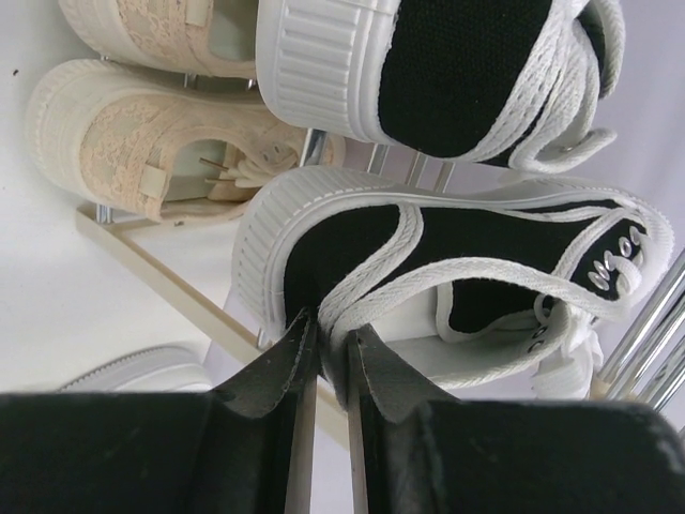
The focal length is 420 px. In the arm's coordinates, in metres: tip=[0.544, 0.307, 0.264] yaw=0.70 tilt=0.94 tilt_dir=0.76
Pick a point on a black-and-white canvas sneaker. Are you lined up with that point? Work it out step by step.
Black-and-white canvas sneaker: pixel (498, 82)
Going straight down, the gripper lands at: (86, 164)
Error right in the picture ~ 0.026 m
Error up in the picture ~ 0.082 m
Picture right, in the arm's axes = (cos(yaw), sin(yaw)) = (cos(0.70), sin(0.70)) = (0.765, 0.644)
Picture up, in the arm's axes = (-sin(yaw), cos(yaw)) = (-0.644, 0.765)
Move = error right * picture right + error up * picture up = 0.026 * (0.765, 0.644) + 0.082 * (-0.644, 0.765) = (-0.033, 0.079) m
Target = tip + move = (0.544, 0.307) + (-0.033, 0.079) = (0.511, 0.386) m
Distance to move = sqrt((-0.033)**2 + 0.079**2) = 0.086 m
Lined up (within 0.02 m)? 0.086 >= 0.02, so no
